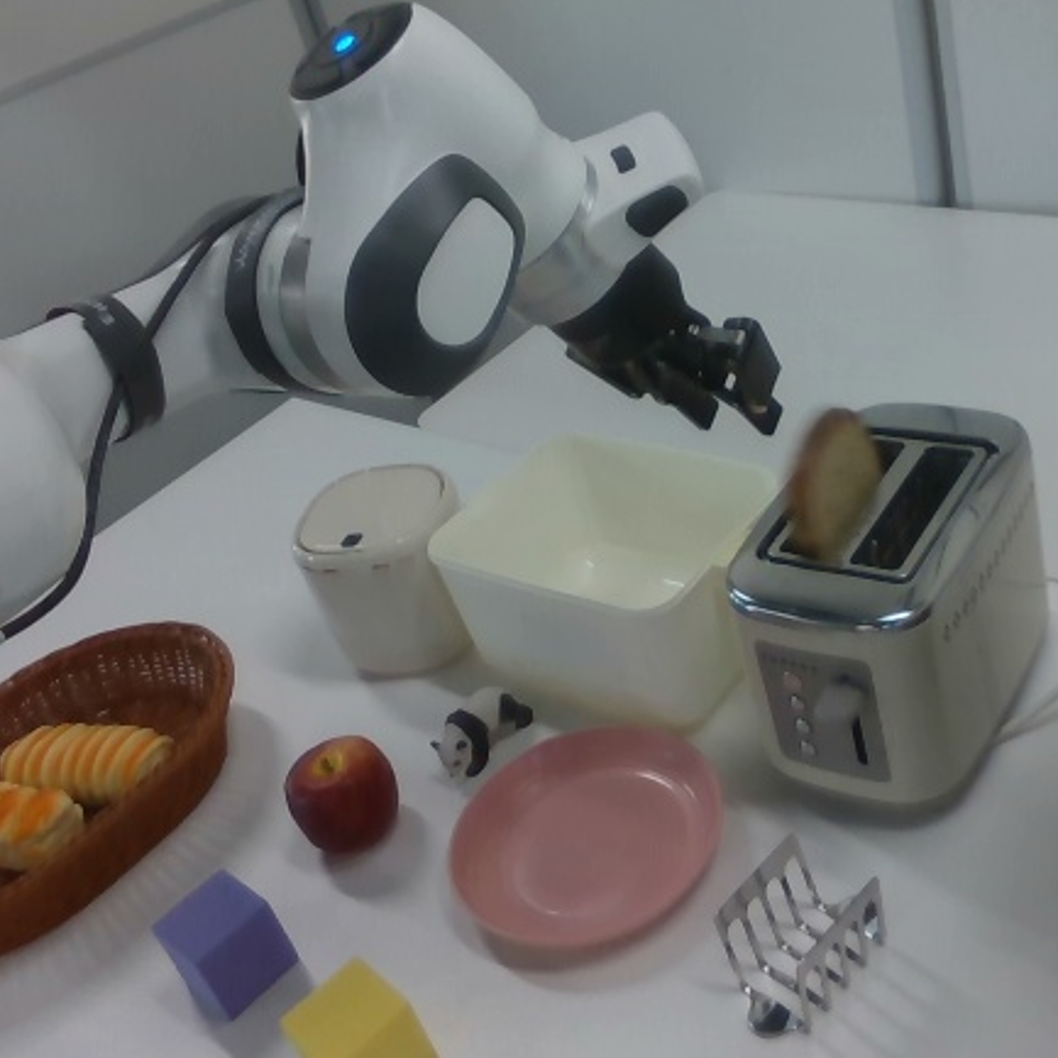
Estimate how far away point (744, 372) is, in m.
0.837
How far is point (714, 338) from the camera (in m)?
0.832
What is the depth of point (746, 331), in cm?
82.7
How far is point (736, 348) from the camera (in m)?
0.823
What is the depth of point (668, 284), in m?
0.818
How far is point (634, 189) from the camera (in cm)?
75.6
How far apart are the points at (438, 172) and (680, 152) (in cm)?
14.3
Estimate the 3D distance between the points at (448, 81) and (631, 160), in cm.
12.2
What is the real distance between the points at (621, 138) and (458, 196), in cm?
13.9
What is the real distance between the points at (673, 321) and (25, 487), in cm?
38.5
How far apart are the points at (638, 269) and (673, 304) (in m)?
0.034
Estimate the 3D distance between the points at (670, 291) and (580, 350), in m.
0.060
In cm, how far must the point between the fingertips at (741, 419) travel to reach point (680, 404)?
4.1
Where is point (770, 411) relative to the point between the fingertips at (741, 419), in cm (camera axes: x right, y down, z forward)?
1.6, -0.3, -3.8
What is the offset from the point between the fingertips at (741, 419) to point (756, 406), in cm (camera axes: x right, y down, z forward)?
0.6, -0.6, -4.5
